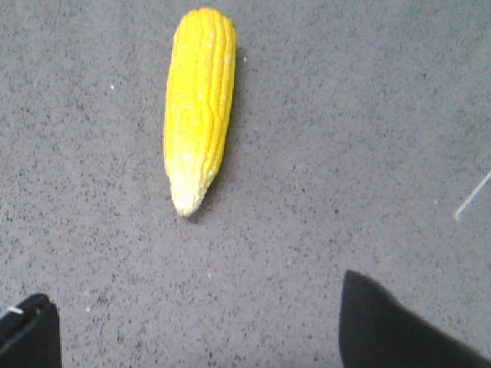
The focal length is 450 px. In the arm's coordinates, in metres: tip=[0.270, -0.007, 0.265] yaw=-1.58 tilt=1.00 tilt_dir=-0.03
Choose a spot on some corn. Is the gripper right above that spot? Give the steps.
Corn: at (200, 87)
Spot straight below the gripper: below the image
Error right in the image ~ 0.003 m
Error up in the image ~ 0.212 m
Image right, in the arm's axes = (cos(yaw), sin(yaw)) = (cos(-1.58), sin(-1.58)) = (-0.009, -1.000)
Image up, in the arm's axes = (-sin(yaw), cos(yaw)) = (1.000, -0.009)
Move = error right * image right + error up * image up = 0.003 * (-0.009, -1.000) + 0.212 * (1.000, -0.009) = (0.212, -0.005) m
Goal = tip + move = (0.270, -0.007) + (0.212, -0.005) = (0.482, -0.012) m
Length of the move = sqrt(0.212**2 + (-0.005)**2) = 0.212 m
Lined up (within 0.02 m)? 0.212 >= 0.02, so no
